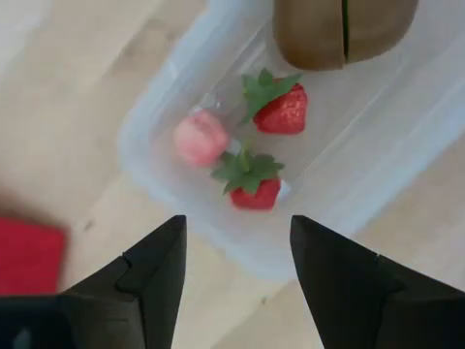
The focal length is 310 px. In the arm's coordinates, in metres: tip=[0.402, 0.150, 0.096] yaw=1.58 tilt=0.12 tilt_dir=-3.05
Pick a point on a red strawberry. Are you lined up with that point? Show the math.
Red strawberry: at (259, 202)
Where the gripper would land: (231, 181)
Gap right in the picture: about 0.016 m
Gap up in the picture: about -0.011 m
Picture right, in the arm's axes = (cos(yaw), sin(yaw)) = (cos(1.58), sin(1.58)) = (-0.009, 1.000)
Picture up, in the arm's axes = (-sin(yaw), cos(yaw)) = (-1.000, -0.009)
Move = gap right * picture right + gap up * picture up = 0.016 * (-0.009, 1.000) + (-0.011) * (-1.000, -0.009) = (0.011, 0.016) m
New position = tip + move = (0.402, 0.150) + (0.011, 0.016) = (0.413, 0.166) m
Length of the move = sqrt(0.011^2 + 0.016^2) = 0.019 m
Lined up (within 0.02 m)? 0.019 < 0.02, so yes
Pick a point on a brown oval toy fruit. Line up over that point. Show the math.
Brown oval toy fruit: at (333, 33)
Where the gripper would land: (231, 181)
Gap right in the picture: about 0.044 m
Gap up in the picture: about 0.075 m
Picture right, in the arm's axes = (cos(yaw), sin(yaw)) = (cos(1.58), sin(1.58)) = (-0.009, 1.000)
Picture up, in the arm's axes = (-sin(yaw), cos(yaw)) = (-1.000, -0.009)
Move = gap right * picture right + gap up * picture up = 0.044 * (-0.009, 1.000) + 0.075 * (-1.000, -0.009) = (-0.075, 0.043) m
New position = tip + move = (0.402, 0.150) + (-0.075, 0.043) = (0.327, 0.193) m
Length of the move = sqrt((-0.075)^2 + 0.043^2) = 0.086 m
Lined up before moving (within 0.02 m)? 0.086 >= 0.02, so no
